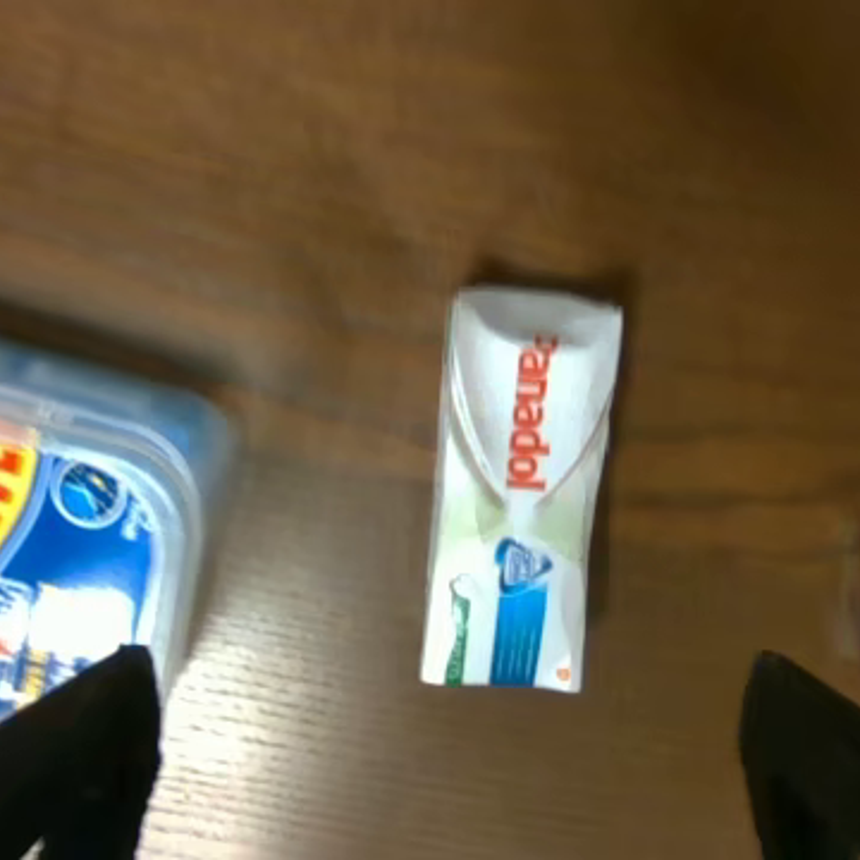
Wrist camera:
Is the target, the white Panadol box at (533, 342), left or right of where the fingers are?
right
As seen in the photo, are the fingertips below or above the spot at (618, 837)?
above
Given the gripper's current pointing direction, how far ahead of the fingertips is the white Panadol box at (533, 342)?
roughly 14.2 centimetres
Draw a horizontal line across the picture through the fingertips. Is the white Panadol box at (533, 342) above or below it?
above
